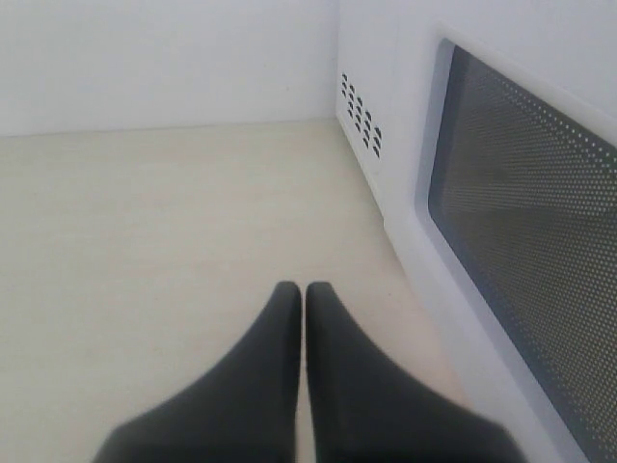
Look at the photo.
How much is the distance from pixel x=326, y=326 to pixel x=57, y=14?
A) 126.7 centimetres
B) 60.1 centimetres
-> B) 60.1 centimetres
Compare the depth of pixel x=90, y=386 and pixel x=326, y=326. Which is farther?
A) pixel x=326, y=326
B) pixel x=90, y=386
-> B) pixel x=90, y=386
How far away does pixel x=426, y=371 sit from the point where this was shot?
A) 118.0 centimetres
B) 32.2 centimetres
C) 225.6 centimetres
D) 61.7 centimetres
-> B) 32.2 centimetres
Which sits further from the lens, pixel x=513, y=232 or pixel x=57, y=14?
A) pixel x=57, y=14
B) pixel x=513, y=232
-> A) pixel x=57, y=14
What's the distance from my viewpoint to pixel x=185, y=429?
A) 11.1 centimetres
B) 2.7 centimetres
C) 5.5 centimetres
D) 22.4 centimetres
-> C) 5.5 centimetres
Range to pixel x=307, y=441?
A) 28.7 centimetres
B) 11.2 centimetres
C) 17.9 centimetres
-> A) 28.7 centimetres
